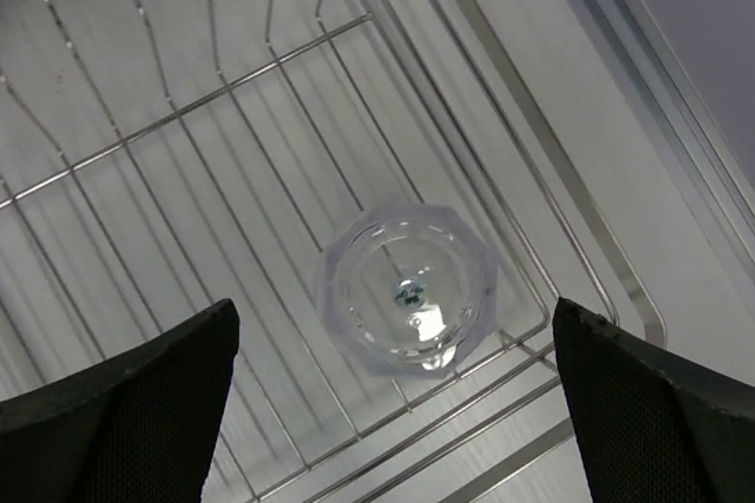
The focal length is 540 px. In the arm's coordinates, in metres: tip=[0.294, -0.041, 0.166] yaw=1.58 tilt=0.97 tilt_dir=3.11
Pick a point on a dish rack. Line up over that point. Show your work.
Dish rack: pixel (191, 97)
Where the gripper would land: (386, 308)
Gap right in the picture ≈ -0.107 m
Gap up in the picture ≈ 0.118 m
Picture right, in the arm's axes = (cos(yaw), sin(yaw)) = (cos(1.58), sin(1.58)) = (-0.009, 1.000)
Picture up, in the arm's axes = (-sin(yaw), cos(yaw)) = (-1.000, -0.009)
Move = gap right · picture right + gap up · picture up = -0.107 · (-0.009, 1.000) + 0.118 · (-1.000, -0.009) = (-0.117, -0.108) m
New position = tip + move = (0.294, -0.041) + (-0.117, -0.108) = (0.177, -0.149) m
Length of the move = √((-0.117)² + (-0.108)²) = 0.159 m
Lined up already (within 0.02 m)? 0.159 ≥ 0.02, so no
